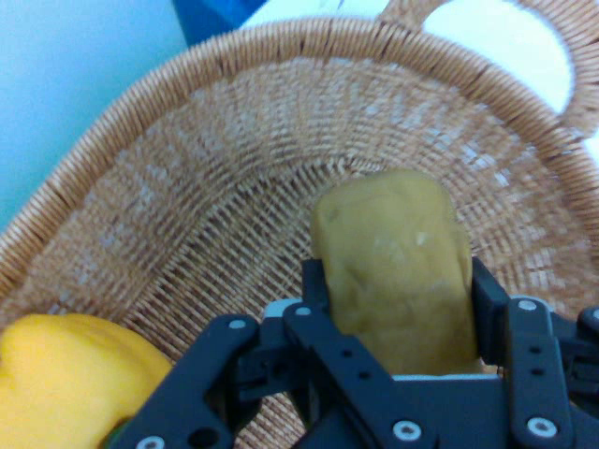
The camera sees pixel (205, 350) at a depth of 5 inches.
Pixel (156, 431) sits 4 inches from the camera.
Pixel (288, 342) lies at roughly 6 inches from the camera.
The camera is separated from pixel (168, 393) by 4 inches.
